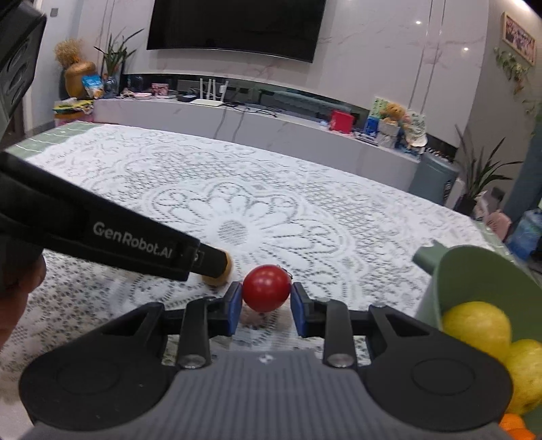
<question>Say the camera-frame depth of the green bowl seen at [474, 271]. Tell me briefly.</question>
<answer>Maybe 0.145m.</answer>
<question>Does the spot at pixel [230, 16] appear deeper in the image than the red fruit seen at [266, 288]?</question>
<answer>yes</answer>
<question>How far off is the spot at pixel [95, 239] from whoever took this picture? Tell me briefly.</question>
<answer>0.063m, roughly.</answer>
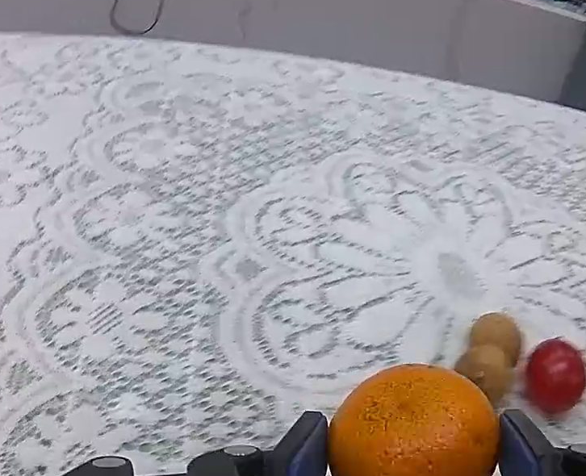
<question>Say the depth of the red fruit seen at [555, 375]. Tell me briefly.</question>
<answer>Maybe 0.234m.</answer>
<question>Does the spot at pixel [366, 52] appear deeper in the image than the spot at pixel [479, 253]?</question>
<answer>yes</answer>
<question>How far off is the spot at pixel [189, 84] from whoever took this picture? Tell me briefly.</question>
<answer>0.456m, roughly.</answer>
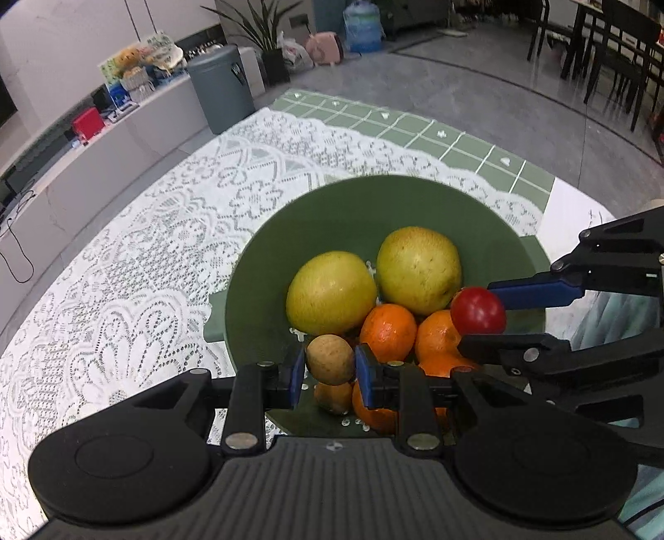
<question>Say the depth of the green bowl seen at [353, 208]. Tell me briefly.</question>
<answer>Maybe 0.239m.</answer>
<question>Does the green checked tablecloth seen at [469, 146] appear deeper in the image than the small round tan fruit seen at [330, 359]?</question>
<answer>yes</answer>
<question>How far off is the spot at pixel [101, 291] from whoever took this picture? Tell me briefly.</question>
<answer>0.314m, roughly.</answer>
